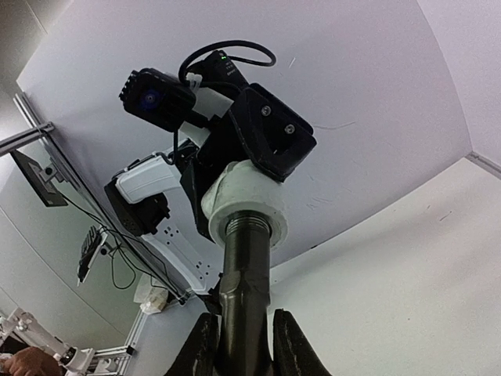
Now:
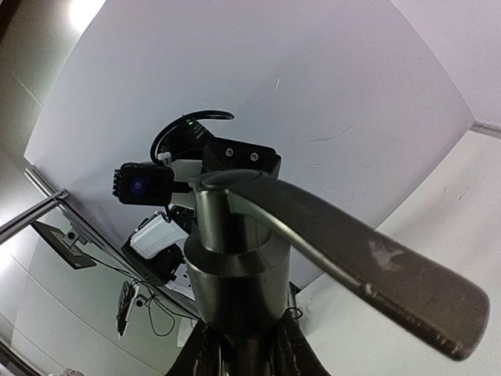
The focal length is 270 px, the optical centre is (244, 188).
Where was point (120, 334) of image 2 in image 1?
[80, 280]
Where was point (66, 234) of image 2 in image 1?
[43, 169]
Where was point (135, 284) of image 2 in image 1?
[104, 232]
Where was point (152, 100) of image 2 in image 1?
[161, 49]
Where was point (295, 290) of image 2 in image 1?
hidden
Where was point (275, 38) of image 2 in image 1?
[302, 18]
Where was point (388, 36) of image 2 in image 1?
[412, 46]
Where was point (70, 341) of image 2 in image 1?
[26, 278]
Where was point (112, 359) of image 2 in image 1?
[65, 303]
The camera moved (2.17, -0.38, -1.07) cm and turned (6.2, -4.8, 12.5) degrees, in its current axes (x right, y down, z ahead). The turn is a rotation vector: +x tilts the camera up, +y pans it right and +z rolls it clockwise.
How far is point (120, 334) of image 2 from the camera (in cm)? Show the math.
Same point in image 1: (80, 280)
Lens distortion: too large to triangulate
Estimated depth ≈ 67.7 cm
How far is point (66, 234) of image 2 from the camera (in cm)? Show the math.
Same point in image 1: (43, 169)
Lens distortion: too large to triangulate
Estimated depth ≈ 74.5 cm
